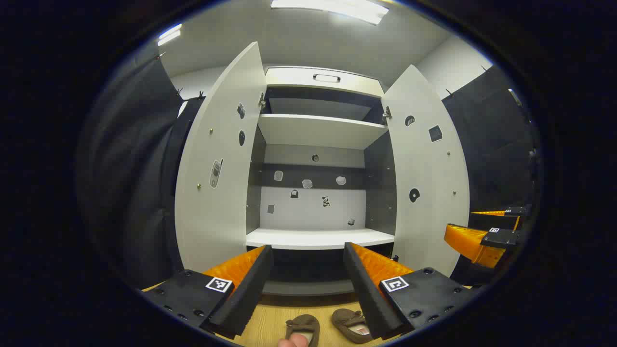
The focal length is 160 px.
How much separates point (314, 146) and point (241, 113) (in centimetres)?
45.4

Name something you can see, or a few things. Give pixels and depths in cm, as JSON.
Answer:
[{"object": "shoe cabinet", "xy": [318, 237], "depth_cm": 49.6}]

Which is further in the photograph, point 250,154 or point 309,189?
point 309,189

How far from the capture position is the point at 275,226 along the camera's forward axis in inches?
27.72

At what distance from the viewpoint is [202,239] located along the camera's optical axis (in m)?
0.18

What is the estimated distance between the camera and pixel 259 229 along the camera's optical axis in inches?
23.86

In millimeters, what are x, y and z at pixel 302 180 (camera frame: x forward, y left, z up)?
(727, 25, -24)

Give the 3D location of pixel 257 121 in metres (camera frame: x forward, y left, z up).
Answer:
(0.487, 0.175, 0.215)

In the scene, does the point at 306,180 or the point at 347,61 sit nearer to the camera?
the point at 306,180

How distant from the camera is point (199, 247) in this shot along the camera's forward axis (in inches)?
6.65

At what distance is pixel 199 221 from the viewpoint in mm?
183

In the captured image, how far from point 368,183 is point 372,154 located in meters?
0.15

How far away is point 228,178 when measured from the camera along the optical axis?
1.000 ft

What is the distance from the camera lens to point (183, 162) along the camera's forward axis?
0.511ft

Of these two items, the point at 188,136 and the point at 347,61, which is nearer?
the point at 188,136

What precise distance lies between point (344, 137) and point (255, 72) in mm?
455

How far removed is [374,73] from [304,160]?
80.72 inches

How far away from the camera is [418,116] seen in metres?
0.31
